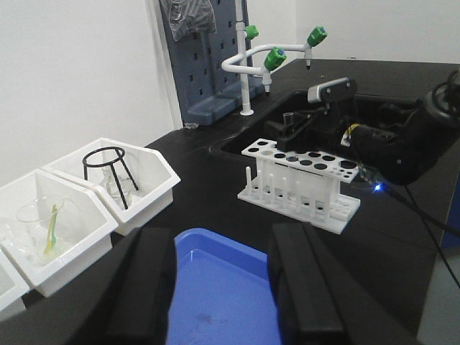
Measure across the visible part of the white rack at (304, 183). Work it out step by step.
Actual size ≈ 20.6 cm
Opposite edges: (256, 166), (359, 203)
Apparent size = √((359 − 256)² + (203 − 166)²) = 109 px
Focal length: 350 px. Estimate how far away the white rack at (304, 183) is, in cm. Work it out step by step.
Depth = focal length × actual size ÷ apparent size = 350 × 20.6 ÷ 109 = 66.1 cm
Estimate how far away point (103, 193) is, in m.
0.619
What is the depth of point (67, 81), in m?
0.800
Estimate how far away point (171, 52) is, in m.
1.007
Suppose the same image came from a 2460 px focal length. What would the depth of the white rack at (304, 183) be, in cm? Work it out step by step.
Depth = focal length × actual size ÷ apparent size = 2460 × 20.6 ÷ 109 = 464.9 cm
